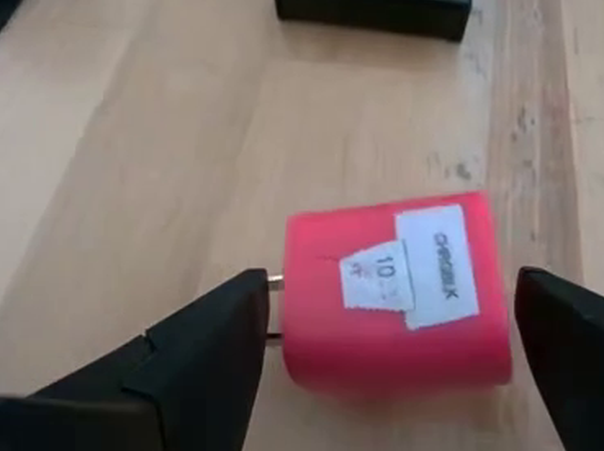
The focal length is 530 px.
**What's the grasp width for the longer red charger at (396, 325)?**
3.9cm.

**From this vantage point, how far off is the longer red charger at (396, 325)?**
9.1cm.

